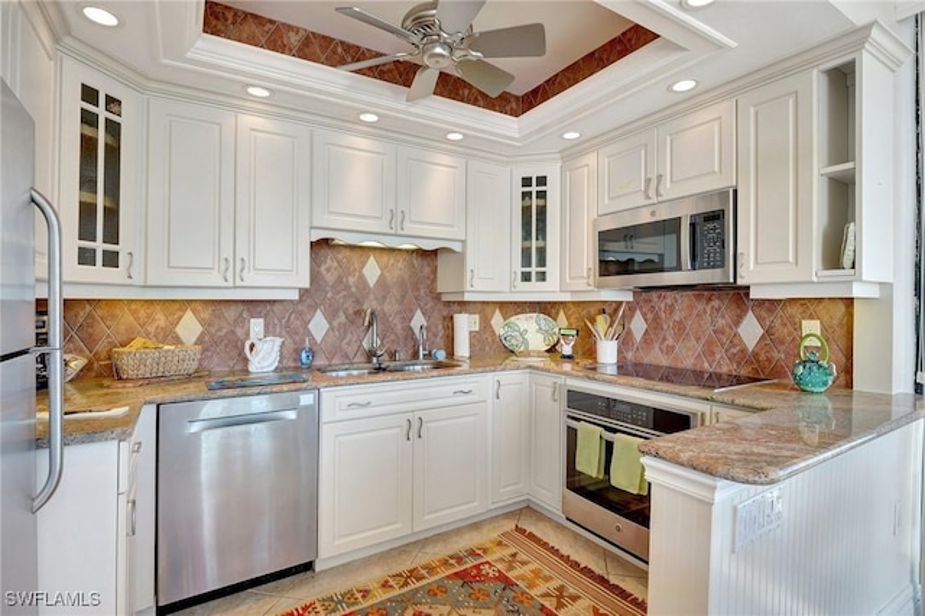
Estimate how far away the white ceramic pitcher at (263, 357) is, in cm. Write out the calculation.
Edge pixels: (243, 350), (280, 350)
Actual size ~ 20.2 cm
Size in pixels = 280 - 243 = 37 px
Focal length ~ 480 px
Distance from the camera = focal length * actual size / size in pixels = 480 * 20.2 / 37 = 262.1 cm
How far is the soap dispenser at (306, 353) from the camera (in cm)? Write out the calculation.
Edge pixels: (306, 338), (306, 369)
Actual size ~ 18.5 cm
Size in pixels = 369 - 338 = 31 px
Distance from the camera = focal length * actual size / size in pixels = 480 * 18.5 / 31 = 286.5 cm
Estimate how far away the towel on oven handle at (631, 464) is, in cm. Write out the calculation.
Edge pixels: (629, 435), (629, 493)
Actual size ~ 28.2 cm
Size in pixels = 493 - 435 = 58 px
Distance from the camera = focal length * actual size / size in pixels = 480 * 28.2 / 58 = 233.4 cm
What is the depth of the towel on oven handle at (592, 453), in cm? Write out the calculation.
Edge pixels: (591, 423), (589, 476)
Actual size ~ 28.0 cm
Size in pixels = sqrt((591 - 589)**2 + (476 - 423)**2) = 53 px
Distance from the camera = focal length * actual size / size in pixels = 480 * 28.0 / 53 = 253.6 cm
